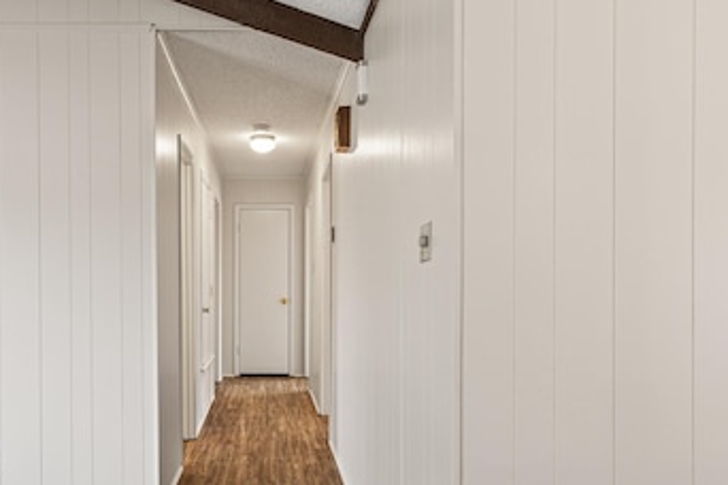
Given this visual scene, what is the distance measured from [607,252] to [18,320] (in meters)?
2.63

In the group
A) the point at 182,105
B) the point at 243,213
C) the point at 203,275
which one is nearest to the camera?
the point at 182,105

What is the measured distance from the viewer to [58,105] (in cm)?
333

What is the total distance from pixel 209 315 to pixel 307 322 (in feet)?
4.81

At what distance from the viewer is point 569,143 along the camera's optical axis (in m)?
1.78

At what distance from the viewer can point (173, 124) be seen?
4.06 m

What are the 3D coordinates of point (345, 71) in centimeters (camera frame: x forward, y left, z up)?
(396, 11, 89)

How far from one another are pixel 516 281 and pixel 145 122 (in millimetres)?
2234

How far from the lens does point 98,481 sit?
3286 millimetres

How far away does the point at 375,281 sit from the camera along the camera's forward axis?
119 inches

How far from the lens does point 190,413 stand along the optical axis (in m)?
4.83

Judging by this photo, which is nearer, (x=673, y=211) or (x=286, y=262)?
(x=673, y=211)

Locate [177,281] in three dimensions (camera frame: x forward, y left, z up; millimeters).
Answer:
(4132, 1064, -226)

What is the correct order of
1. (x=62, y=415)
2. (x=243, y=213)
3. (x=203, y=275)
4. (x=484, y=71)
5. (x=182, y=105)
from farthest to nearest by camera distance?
1. (x=243, y=213)
2. (x=203, y=275)
3. (x=182, y=105)
4. (x=62, y=415)
5. (x=484, y=71)

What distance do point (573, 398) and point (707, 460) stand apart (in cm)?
34

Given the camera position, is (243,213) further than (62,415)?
Yes

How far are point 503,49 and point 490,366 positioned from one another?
0.73 meters

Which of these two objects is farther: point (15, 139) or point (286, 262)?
point (286, 262)

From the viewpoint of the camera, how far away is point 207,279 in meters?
6.13

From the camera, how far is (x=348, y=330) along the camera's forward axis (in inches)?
155

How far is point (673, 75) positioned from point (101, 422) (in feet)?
8.92

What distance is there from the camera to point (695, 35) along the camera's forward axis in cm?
182

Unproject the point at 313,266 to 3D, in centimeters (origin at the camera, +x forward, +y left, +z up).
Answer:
(697, 48, -24)
